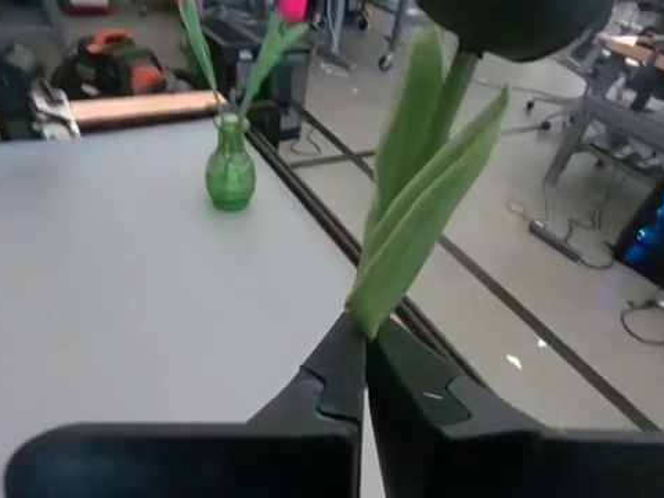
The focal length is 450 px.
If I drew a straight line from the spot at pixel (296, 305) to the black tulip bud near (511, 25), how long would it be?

49.1 cm.

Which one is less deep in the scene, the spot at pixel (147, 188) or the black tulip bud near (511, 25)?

The black tulip bud near (511, 25).

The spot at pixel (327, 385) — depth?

6.8 cm.

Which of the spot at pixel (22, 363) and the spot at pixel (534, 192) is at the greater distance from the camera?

The spot at pixel (534, 192).

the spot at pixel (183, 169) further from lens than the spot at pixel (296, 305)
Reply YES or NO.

YES.

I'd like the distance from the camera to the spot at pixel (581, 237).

240.7 cm.

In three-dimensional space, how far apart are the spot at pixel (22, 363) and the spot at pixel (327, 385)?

49.0 cm.

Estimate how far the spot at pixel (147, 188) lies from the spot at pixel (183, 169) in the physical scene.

7.6 cm.

